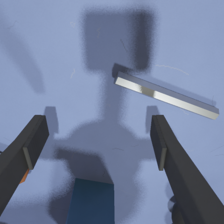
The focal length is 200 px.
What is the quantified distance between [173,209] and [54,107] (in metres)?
0.143

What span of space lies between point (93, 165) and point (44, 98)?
0.247ft

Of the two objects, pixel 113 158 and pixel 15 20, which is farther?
pixel 113 158

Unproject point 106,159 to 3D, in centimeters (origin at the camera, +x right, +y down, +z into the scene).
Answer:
(-0.5, 4.1, 17.4)

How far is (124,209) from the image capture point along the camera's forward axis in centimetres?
21.2

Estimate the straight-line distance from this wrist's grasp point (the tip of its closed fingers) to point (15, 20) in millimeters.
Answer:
79

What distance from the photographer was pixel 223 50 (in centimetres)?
12.6

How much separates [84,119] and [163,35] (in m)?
0.079

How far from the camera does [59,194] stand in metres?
0.200

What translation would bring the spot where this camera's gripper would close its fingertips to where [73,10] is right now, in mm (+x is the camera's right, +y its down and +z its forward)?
(-13, -66, -13)

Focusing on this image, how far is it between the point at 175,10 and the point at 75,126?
0.103m

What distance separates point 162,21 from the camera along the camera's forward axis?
11.7 cm

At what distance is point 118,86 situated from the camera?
0.453 ft

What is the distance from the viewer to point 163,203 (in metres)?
0.207

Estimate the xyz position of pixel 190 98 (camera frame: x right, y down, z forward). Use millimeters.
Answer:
(54, -9, 138)

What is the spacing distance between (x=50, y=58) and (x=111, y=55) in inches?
1.53

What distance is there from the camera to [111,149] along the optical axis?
168 mm

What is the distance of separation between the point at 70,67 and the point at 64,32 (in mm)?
22

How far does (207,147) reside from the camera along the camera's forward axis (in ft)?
0.549

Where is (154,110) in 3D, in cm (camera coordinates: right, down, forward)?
(3.1, -0.1, 14.9)

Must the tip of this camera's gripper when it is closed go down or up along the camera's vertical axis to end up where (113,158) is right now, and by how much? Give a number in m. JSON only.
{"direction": "down", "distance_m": 0.032}

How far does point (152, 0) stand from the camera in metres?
0.111
